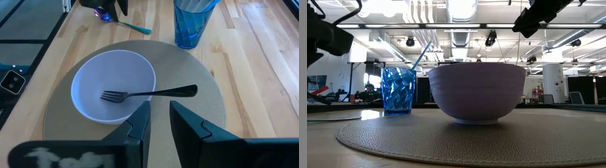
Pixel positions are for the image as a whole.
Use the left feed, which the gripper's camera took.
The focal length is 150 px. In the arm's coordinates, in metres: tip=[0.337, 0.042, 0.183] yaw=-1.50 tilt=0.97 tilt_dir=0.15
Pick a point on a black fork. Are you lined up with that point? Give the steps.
Black fork: pixel (149, 93)
Going straight down, the gripper lands at: (165, 154)
Offset right in the picture ≈ -0.022 m
Offset up in the picture ≈ 0.083 m
Picture right, in the arm's axes = (cos(yaw), sin(yaw)) = (cos(-1.50), sin(-1.50)) = (0.071, -0.997)
Picture up, in the arm's axes = (-sin(yaw), cos(yaw)) = (0.997, 0.071)
Move = offset right * picture right + offset up * picture up = -0.022 * (0.071, -0.997) + 0.083 * (0.997, 0.071) = (0.081, 0.028) m
Goal = tip + move = (0.337, 0.042) + (0.081, 0.028) = (0.418, 0.070) m
Distance to move = sqrt(0.081^2 + 0.028^2) = 0.086 m
Lined up (within 0.02 m)? 0.086 >= 0.02, so no
